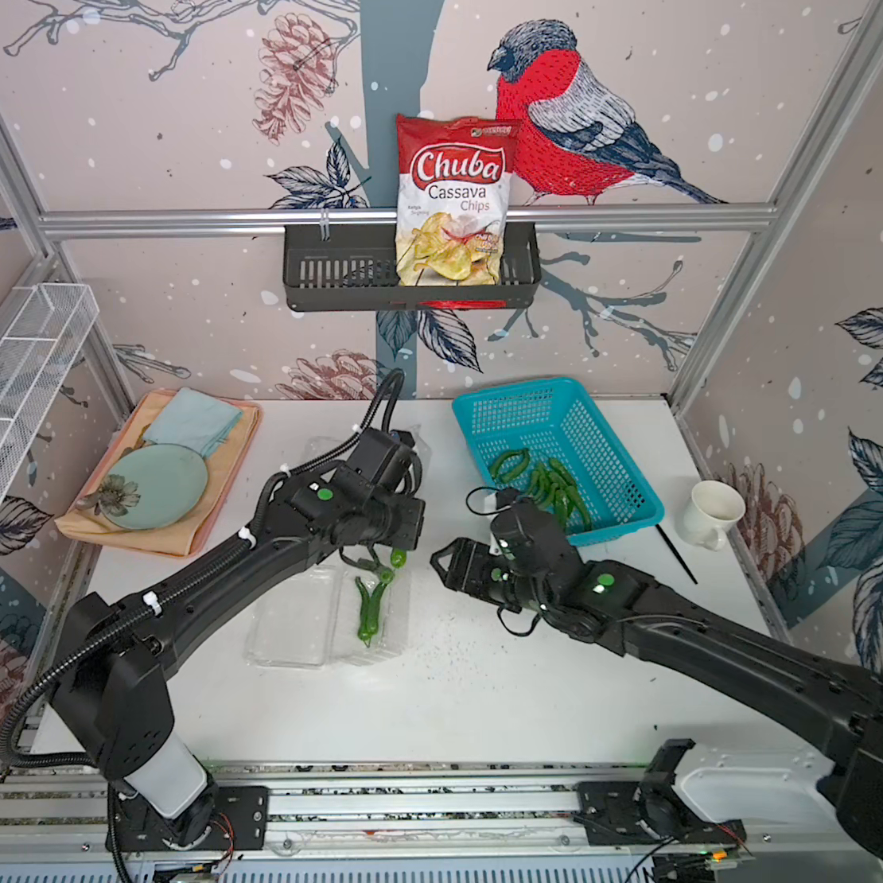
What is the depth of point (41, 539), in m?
0.973
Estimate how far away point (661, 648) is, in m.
0.519
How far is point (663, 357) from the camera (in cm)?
119.3
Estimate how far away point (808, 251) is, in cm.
89.8
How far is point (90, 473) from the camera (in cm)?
110.3
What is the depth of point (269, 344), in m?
1.162
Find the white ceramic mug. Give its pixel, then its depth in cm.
(713, 506), 96.4 cm
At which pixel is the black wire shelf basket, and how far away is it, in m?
(324, 272), 0.949 m
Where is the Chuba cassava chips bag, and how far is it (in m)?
(452, 227), 0.873 m
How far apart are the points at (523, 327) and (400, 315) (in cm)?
24.4
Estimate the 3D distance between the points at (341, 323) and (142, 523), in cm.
52.3
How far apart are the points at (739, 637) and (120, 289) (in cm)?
106.8
